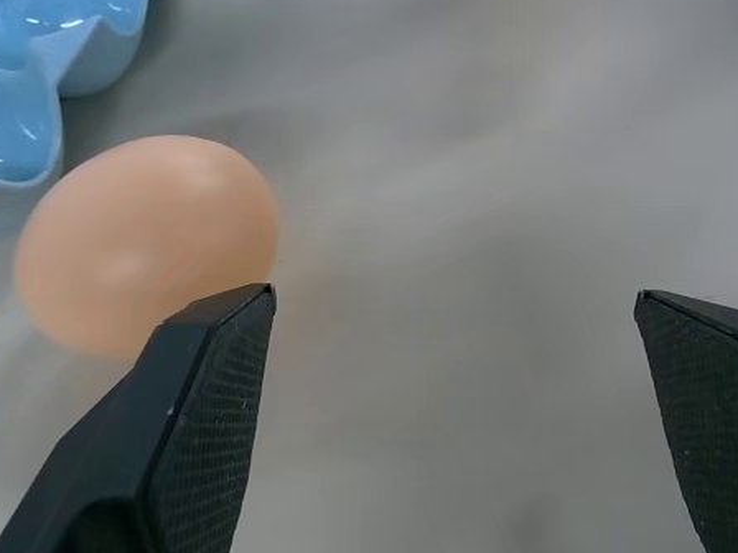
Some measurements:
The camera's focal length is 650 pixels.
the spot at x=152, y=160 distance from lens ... 12 centimetres
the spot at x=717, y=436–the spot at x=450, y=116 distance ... 12 centimetres
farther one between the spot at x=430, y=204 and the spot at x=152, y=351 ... The spot at x=430, y=204
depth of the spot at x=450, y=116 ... 18 centimetres
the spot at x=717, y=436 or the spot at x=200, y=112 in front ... The spot at x=717, y=436
